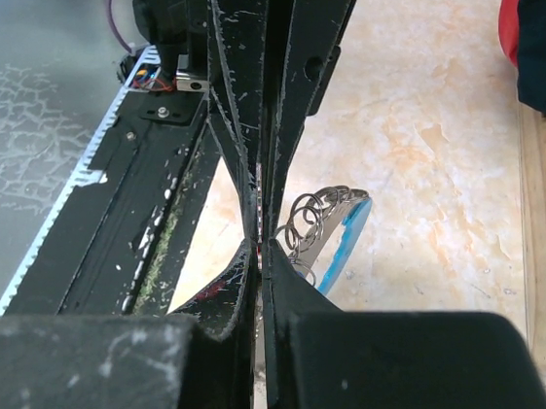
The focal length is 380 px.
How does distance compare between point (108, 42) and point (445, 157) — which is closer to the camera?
point (445, 157)

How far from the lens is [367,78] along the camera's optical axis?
500 mm

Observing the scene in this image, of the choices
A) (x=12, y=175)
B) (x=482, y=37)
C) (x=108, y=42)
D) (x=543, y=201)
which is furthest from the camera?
(x=108, y=42)

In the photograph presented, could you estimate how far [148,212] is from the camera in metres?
0.418

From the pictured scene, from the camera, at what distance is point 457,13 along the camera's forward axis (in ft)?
1.826

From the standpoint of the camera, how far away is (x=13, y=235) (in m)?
0.409

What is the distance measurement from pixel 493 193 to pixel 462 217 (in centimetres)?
4.7

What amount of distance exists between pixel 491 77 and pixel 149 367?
56.9cm

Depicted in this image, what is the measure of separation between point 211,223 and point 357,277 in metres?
0.159

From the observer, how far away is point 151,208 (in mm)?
420

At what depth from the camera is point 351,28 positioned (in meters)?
0.554

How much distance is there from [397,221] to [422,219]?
2.6 cm

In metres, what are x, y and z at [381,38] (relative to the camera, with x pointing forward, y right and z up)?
(0.538, 0.155, 0.239)

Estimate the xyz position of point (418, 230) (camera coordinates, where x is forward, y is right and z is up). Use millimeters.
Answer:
(386, 147, -27)

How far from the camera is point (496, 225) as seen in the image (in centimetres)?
38.2

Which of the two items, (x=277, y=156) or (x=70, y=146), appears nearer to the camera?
(x=277, y=156)

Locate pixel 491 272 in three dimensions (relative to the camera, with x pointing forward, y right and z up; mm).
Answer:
(359, 206, -64)

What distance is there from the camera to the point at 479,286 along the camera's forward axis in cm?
35.4

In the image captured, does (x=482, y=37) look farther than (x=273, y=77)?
Yes

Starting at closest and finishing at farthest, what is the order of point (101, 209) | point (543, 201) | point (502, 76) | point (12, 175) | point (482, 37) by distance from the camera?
point (543, 201), point (101, 209), point (12, 175), point (502, 76), point (482, 37)

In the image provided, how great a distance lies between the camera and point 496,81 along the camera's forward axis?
0.481 meters

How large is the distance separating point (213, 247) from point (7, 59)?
46.1 centimetres

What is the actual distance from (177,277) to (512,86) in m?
0.466
